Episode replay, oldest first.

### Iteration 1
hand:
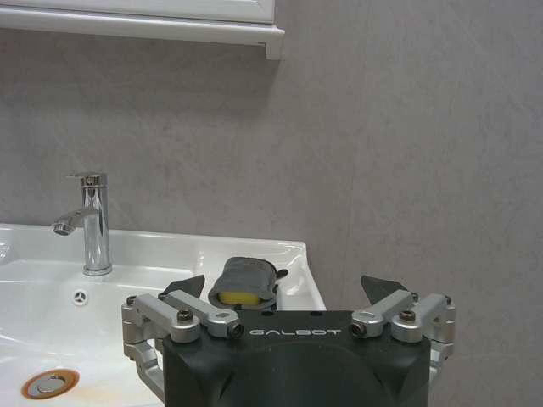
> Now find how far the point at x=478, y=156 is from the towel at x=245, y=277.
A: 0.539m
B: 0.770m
A
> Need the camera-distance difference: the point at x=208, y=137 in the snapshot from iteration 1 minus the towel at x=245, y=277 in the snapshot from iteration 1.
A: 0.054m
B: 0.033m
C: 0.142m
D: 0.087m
C

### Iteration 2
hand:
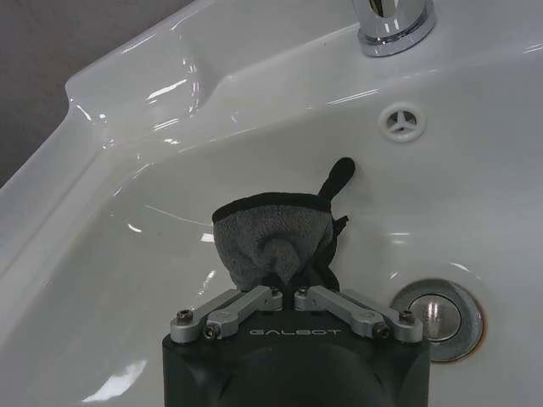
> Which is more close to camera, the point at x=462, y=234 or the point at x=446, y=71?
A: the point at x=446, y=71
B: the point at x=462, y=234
A
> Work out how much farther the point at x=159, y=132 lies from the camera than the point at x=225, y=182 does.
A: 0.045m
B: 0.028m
A
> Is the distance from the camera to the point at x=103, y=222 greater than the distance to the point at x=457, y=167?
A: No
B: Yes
B
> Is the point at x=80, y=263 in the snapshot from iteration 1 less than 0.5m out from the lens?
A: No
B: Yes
A

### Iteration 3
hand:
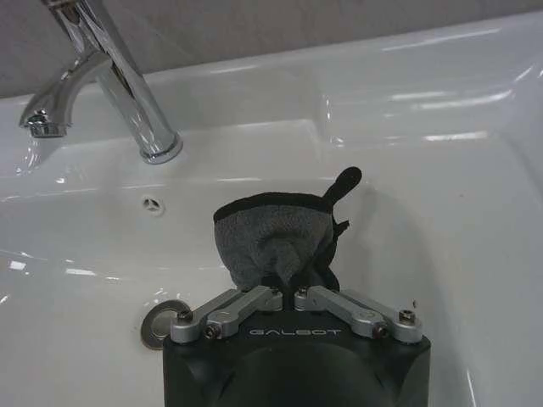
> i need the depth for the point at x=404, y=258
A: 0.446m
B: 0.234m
B
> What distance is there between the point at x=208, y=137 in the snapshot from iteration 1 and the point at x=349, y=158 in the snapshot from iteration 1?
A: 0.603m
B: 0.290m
B
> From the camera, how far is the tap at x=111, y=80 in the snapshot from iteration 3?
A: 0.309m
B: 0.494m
A
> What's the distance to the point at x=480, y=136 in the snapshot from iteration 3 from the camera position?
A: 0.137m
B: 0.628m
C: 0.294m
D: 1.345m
C
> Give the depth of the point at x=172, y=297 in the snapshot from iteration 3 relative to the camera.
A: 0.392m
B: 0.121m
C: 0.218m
A
